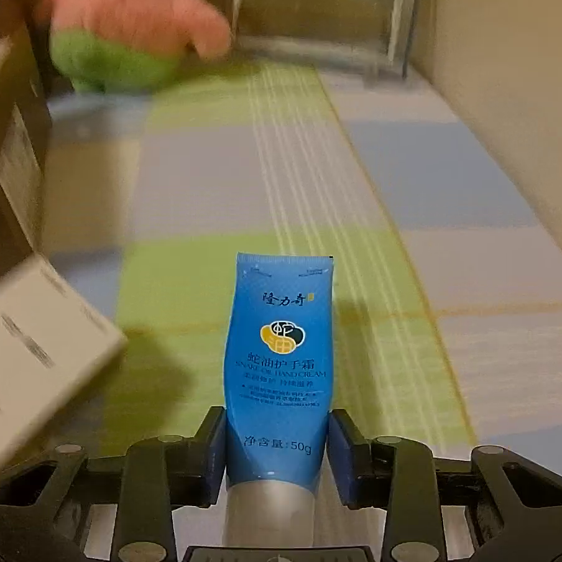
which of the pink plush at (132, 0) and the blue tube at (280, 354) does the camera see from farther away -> pink plush
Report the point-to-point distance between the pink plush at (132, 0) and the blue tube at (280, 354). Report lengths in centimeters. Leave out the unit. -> 40.7
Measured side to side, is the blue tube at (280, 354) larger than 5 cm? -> no
